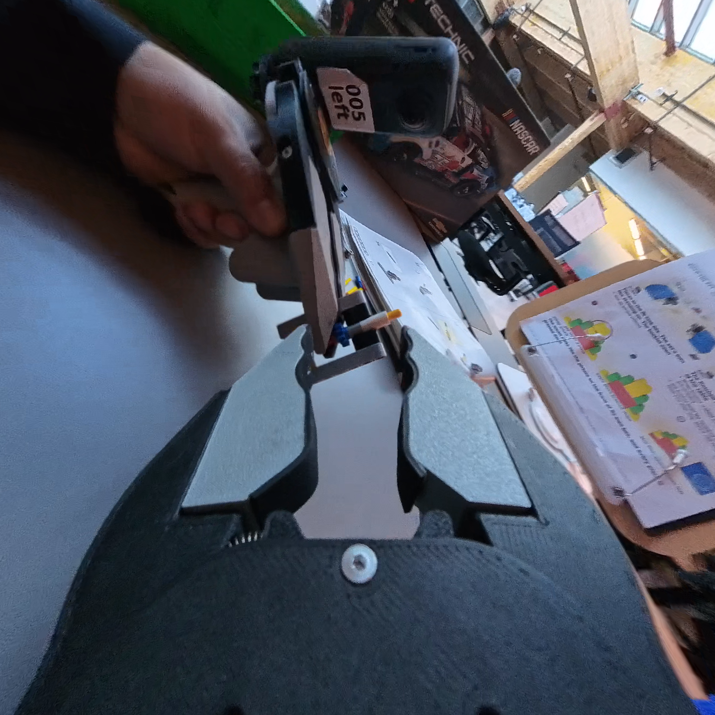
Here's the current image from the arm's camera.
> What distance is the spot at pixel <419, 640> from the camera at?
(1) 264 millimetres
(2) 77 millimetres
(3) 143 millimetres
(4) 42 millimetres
(4) 42 millimetres
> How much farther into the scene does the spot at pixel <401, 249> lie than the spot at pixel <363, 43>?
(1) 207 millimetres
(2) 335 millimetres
(2) 335 millimetres
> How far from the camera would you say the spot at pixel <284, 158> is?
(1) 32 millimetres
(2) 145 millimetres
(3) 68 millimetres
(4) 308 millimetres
(2) 145 millimetres
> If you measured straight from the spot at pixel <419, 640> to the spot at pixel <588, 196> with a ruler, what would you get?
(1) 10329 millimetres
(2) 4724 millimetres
(2) 4724 millimetres
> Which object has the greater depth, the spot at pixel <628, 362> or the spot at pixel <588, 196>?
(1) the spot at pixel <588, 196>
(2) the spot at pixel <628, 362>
(1) the spot at pixel <588, 196>
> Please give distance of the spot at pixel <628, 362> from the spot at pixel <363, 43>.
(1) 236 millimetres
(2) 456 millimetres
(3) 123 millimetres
(2) 456 millimetres
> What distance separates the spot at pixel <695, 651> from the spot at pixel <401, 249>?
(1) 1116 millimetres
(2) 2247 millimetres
(2) 2247 millimetres
